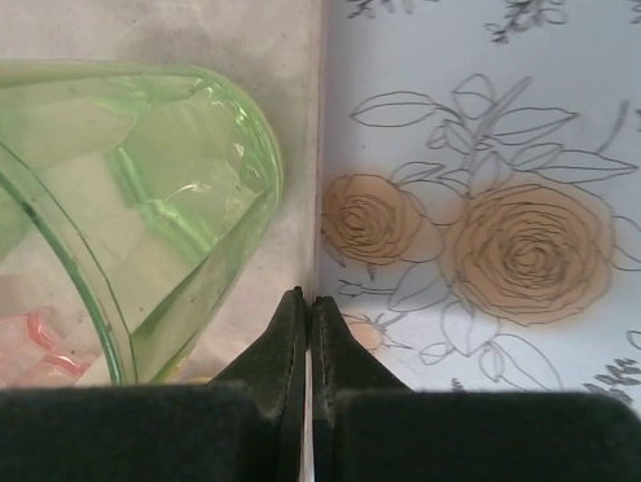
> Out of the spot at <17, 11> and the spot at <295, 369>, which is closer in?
spot at <295, 369>
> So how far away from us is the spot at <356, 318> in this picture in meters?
0.152
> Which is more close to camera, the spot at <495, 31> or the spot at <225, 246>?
spot at <495, 31>
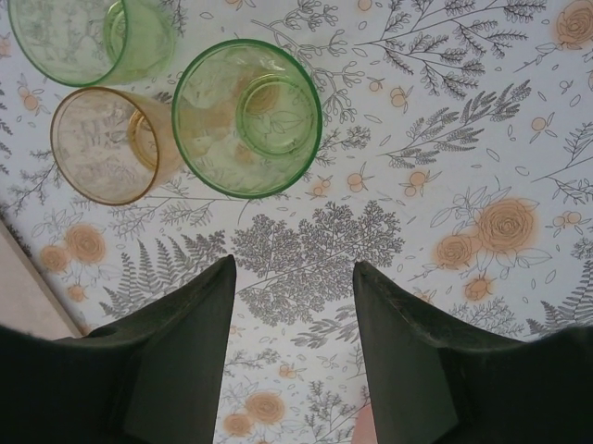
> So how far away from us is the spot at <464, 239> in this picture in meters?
0.288
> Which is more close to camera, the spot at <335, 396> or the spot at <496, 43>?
spot at <496, 43>
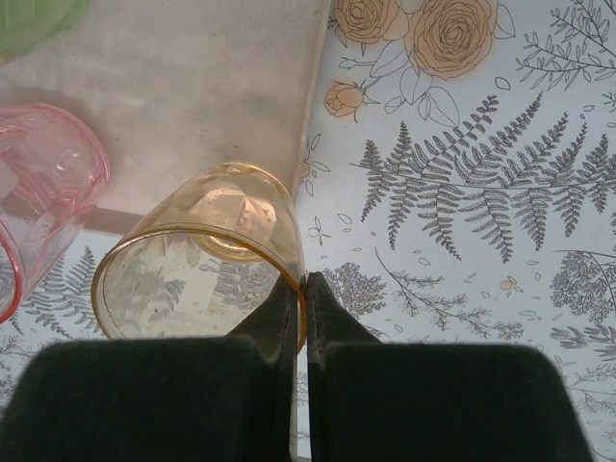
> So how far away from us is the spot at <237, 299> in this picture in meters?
0.177
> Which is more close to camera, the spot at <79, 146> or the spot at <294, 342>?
spot at <294, 342>
